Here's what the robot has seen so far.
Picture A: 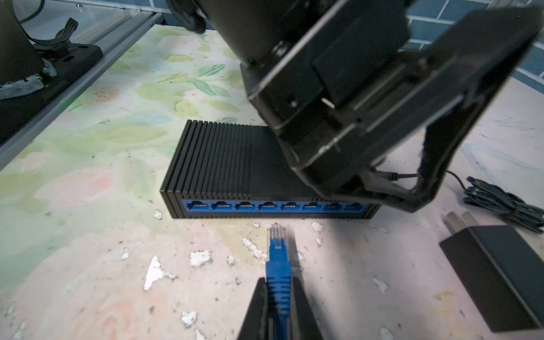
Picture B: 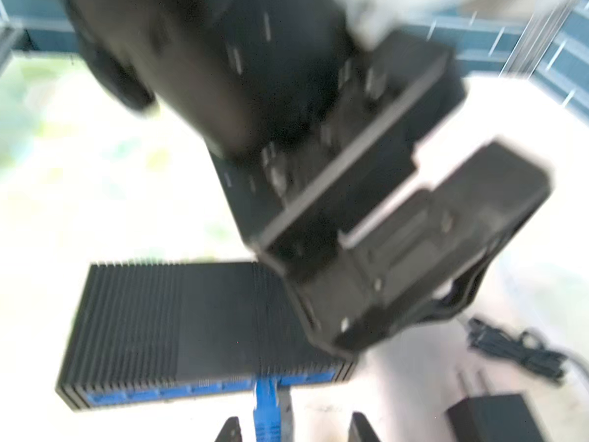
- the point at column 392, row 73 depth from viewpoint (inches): 3
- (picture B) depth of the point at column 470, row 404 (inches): 6
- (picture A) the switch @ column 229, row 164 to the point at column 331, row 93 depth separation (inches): 3
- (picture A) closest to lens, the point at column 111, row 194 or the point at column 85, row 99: point at column 111, row 194
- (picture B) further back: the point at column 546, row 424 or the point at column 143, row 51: point at column 546, row 424
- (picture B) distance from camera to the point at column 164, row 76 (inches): 3
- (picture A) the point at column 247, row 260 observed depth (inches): 5
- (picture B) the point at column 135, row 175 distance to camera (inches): 11
